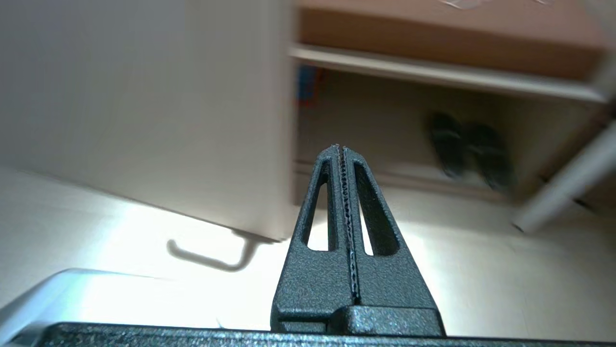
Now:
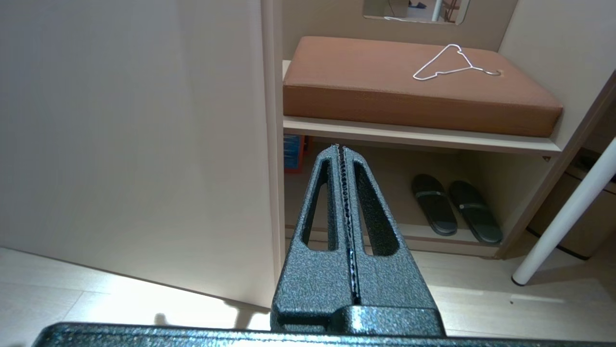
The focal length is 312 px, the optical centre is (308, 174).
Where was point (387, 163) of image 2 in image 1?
[404, 99]
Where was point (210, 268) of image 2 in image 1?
[218, 201]
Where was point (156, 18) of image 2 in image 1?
out of view
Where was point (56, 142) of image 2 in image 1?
[49, 68]
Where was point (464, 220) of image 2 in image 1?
[478, 165]
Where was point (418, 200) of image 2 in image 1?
[432, 140]
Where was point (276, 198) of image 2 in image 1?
[285, 139]
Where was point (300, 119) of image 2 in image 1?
[315, 48]
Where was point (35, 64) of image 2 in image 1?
out of view
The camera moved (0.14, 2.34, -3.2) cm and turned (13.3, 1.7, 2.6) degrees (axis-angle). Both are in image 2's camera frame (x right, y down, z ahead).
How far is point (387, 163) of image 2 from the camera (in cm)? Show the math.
Same point in image 1: (404, 99)
Lens distortion: small
Without the rotation = (404, 99) rotated by (-13.3, -1.7, -2.6) degrees = (390, 169)
Disparity in y = 169 - 163 = 6 px, too small to triangulate
Depth by eye: about 126.7 cm
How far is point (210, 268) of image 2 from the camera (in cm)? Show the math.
Same point in image 1: (218, 201)
Lens distortion: small
Without the rotation = (218, 201) rotated by (-13.3, -1.7, -2.6) degrees = (206, 282)
Disparity in y = 282 - 268 = 14 px
Pixels from centre = 282 - 174 = 108 px
Depth = (focal length * move down - pixels from centre * move ahead) / disparity = (312 * 2.34 - 108 * (-3.2)) / 14 = (730.08 - (-345.6)) / 14 = 1075.68 / 14 = 76.8 cm
